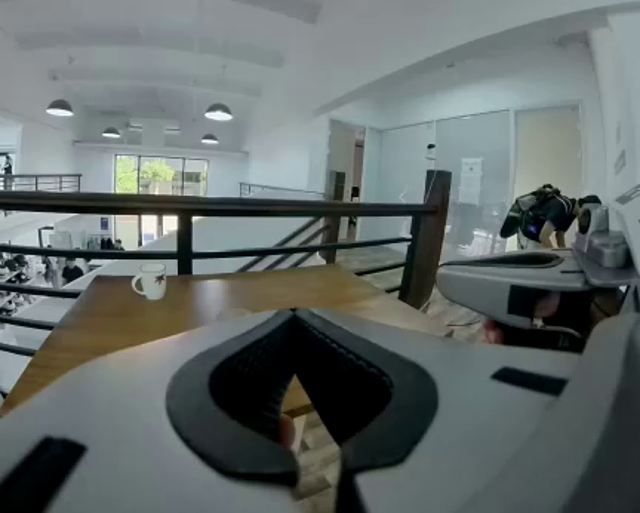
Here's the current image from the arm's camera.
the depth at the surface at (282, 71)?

Roughly 310.6 centimeters.

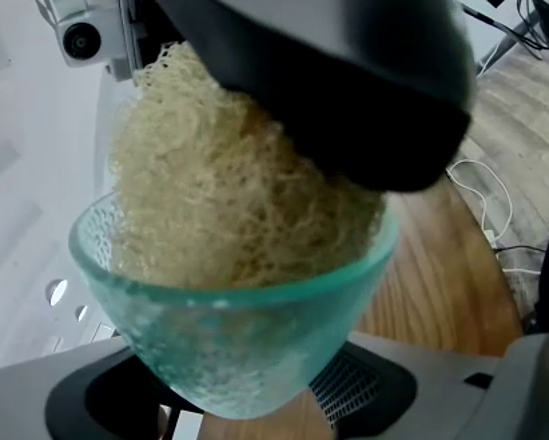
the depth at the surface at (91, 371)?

Roughly 3.1 centimeters.

